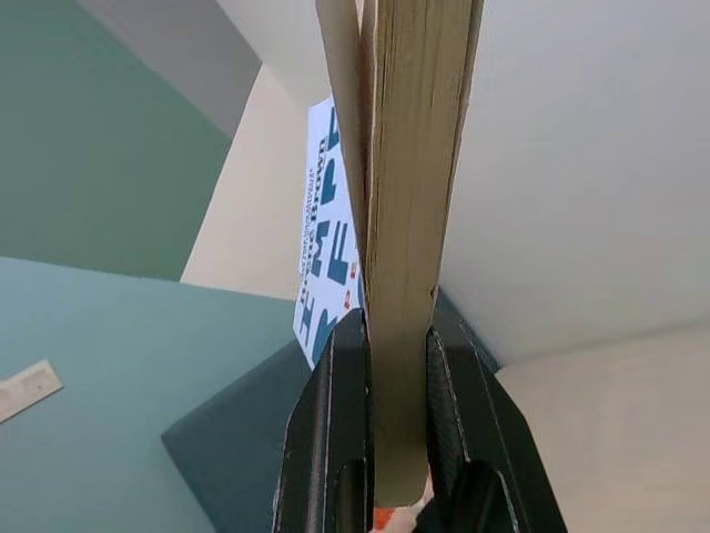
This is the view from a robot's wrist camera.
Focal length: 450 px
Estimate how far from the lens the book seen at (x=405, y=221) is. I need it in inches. Approx. 3 inches
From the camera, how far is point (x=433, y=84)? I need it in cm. Approx. 7 centimeters
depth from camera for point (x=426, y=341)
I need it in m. Approx. 0.09 meters
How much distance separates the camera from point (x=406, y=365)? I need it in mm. Approx. 87 millimeters
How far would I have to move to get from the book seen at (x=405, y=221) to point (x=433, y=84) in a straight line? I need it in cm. Approx. 2 centimeters
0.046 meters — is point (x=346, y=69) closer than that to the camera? No
